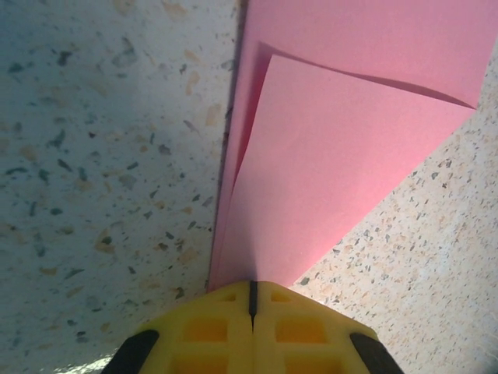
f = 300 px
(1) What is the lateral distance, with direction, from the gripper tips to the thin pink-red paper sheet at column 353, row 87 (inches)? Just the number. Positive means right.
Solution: 1.1
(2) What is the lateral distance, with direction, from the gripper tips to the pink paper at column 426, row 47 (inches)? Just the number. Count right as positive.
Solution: 2.1
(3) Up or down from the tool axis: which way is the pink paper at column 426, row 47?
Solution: up
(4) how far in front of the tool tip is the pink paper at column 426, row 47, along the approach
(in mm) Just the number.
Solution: 37
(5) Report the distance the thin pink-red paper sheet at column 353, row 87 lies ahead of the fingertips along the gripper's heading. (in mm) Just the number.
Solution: 21
